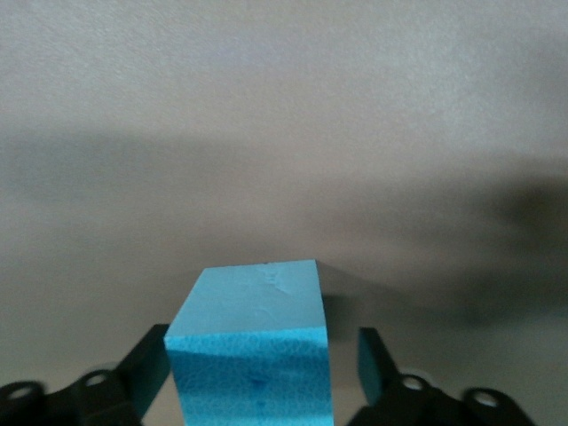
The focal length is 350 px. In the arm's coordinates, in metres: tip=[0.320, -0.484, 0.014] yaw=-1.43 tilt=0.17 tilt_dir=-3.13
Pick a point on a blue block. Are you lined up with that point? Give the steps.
Blue block: pixel (253, 356)
Spot straight below the gripper: (265, 346)
Error right in the picture ≈ 0.001 m
Error up in the picture ≈ 0.027 m (measured parallel to the ground, though from here the point appears below the landing spot)
Picture right, in the arm's axes = (cos(yaw), sin(yaw)) = (cos(-1.43), sin(-1.43)) = (0.140, -0.990)
Picture up, in the arm's axes = (-sin(yaw), cos(yaw)) = (0.990, 0.140)
Move = error right × picture right + error up × picture up = 0.001 × (0.140, -0.990) + 0.027 × (0.990, 0.140) = (0.027, 0.003) m
Target = tip + move = (0.320, -0.484) + (0.027, 0.003) = (0.347, -0.481) m
Distance to move = √(0.027² + 0.003²) = 0.027 m
Lined up (within 0.02 m)? 0.027 ≥ 0.02, so no
